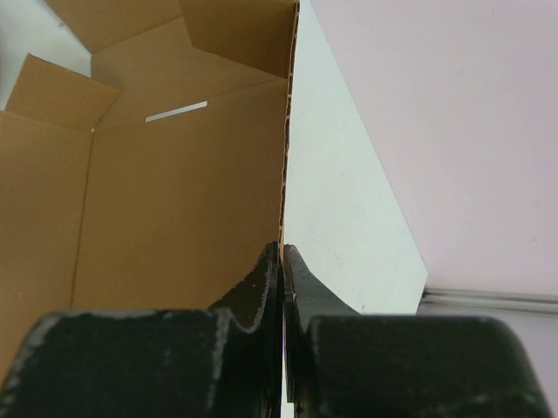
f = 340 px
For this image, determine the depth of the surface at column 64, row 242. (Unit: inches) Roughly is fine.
Around 10 in.

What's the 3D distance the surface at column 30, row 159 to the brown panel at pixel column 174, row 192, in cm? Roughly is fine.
I'd say 11 cm.

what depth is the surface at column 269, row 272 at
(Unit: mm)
Estimated at 105 mm.

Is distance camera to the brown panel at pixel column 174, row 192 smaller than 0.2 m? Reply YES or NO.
NO

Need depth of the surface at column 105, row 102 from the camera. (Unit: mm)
Around 274 mm.

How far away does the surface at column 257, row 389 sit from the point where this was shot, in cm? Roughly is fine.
Close to 6 cm.

